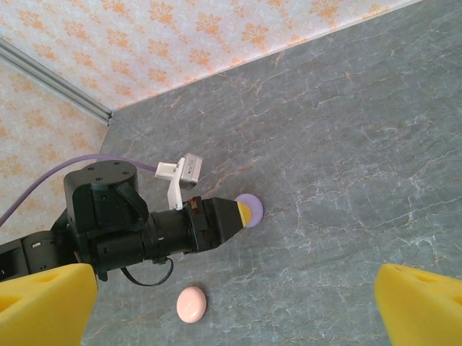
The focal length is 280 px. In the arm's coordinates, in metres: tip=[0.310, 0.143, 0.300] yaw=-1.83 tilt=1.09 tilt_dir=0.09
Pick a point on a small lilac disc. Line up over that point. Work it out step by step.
Small lilac disc: pixel (257, 210)
Going straight down, the gripper lands at: (380, 315)
Offset right in the image ≈ -0.134 m
Offset up in the image ≈ 0.143 m
Image right, in the arm's axes = (cos(yaw), sin(yaw)) = (cos(-1.83), sin(-1.83)) = (-0.256, -0.967)
Image up, in the arm's axes = (-sin(yaw), cos(yaw)) = (0.967, -0.256)
Move = offset right * image right + offset up * image up = -0.134 * (-0.256, -0.967) + 0.143 * (0.967, -0.256) = (0.173, 0.093) m
New position = tip + move = (0.310, 0.143) + (0.173, 0.093) = (0.483, 0.236) m
Distance to move = sqrt(0.173^2 + 0.093^2) = 0.196 m
Lined up before the move (within 0.02 m)? 0.196 >= 0.02, so no
